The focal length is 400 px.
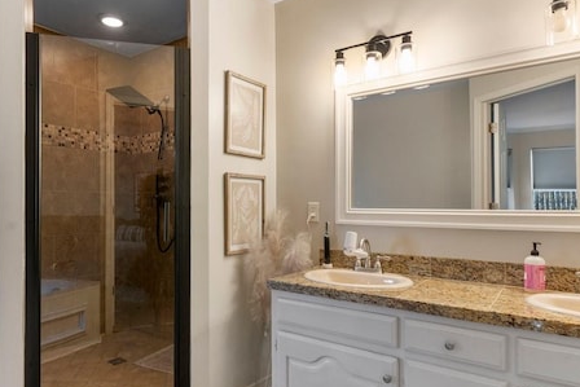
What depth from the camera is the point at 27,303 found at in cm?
184

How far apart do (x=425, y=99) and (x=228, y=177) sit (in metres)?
1.15

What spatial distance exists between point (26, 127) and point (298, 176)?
1.58 m

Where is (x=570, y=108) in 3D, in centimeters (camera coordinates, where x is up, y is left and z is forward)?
(37, -121, 190)

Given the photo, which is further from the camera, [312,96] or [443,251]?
[312,96]

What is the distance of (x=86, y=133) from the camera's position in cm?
213

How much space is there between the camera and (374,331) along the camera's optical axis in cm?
171

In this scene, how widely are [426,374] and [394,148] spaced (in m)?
1.20

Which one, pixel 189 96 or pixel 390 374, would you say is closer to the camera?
pixel 390 374

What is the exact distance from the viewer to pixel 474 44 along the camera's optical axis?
6.92 feet

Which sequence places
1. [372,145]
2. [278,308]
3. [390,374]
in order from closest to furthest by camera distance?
1. [390,374]
2. [278,308]
3. [372,145]

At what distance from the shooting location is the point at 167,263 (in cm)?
222

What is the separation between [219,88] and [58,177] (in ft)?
3.34

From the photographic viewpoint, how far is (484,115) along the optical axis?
2091 millimetres

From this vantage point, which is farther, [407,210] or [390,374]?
[407,210]

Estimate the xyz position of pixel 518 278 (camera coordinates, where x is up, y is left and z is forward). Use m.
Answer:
(-0.40, -1.04, 1.96)

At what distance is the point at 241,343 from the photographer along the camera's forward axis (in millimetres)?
2382

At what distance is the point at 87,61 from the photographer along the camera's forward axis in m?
2.12

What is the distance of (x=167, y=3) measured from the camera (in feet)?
9.03

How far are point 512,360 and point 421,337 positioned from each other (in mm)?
296

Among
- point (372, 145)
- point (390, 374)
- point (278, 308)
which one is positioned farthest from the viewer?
point (372, 145)

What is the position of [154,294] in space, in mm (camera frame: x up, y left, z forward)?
(-603, 812, 2275)

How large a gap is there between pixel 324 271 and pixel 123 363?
130 cm
